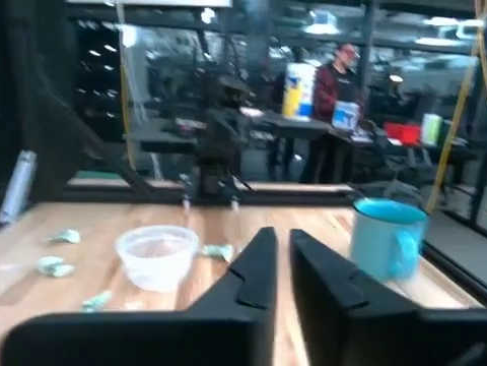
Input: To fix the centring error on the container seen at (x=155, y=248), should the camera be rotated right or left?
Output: Left
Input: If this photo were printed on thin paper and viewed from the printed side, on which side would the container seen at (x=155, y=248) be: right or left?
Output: Left
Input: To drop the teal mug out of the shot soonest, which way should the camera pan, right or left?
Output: Left
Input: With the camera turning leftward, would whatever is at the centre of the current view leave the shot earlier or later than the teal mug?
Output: Later
